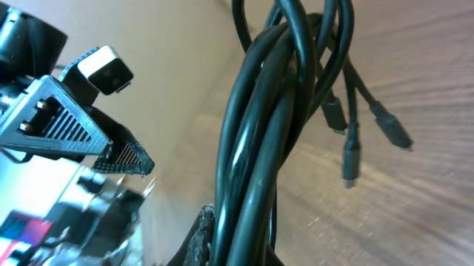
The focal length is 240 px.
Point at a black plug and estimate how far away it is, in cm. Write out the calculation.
Pixel: (390, 125)
Opposite edges: (384, 131), (398, 121)
Span in the image = sqrt((398 - 384)**2 + (131 - 121)**2) = 17 px
Physical span ~ 1.9 cm
Distance = focal length * physical span / span in the image = 240 * 1.9 / 17 = 26.8 cm
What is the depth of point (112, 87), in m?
0.28
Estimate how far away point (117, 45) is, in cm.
80.4
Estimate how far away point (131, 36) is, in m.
0.82
